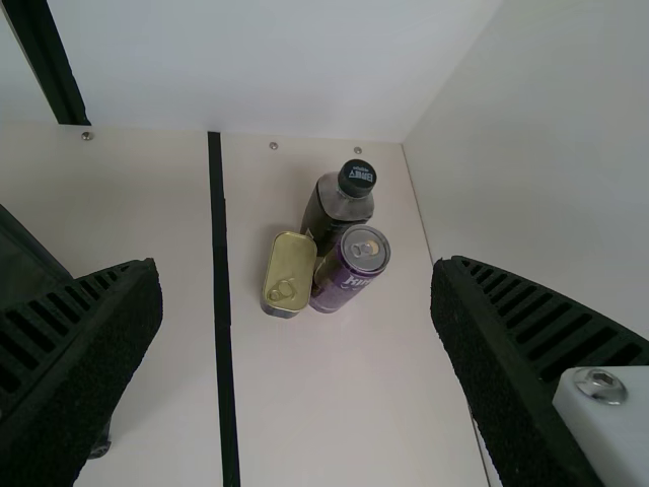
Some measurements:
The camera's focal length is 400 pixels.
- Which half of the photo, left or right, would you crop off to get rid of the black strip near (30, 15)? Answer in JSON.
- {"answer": "left"}
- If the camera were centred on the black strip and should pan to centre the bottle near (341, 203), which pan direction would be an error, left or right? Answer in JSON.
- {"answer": "left"}
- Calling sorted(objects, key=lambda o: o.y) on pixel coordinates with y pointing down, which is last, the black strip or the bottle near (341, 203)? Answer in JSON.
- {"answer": "the bottle"}
